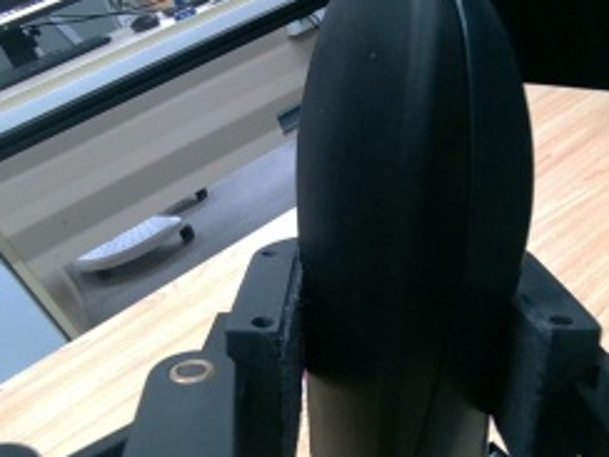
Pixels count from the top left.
depth to point 118,201: 1.51 m
nearest to cam (point 370,211|point 265,28): Point 370,211
point 218,161 depth: 1.63 m
real distance point 118,201 to point 228,1: 0.61 m
point 228,1 vs point 240,43 farther: Point 228,1
est. distance point 240,43 to point 218,161: 0.48 m
sensor-to-point 121,353 distance: 0.49 m
direct distance point 265,28–point 121,353: 0.92 m
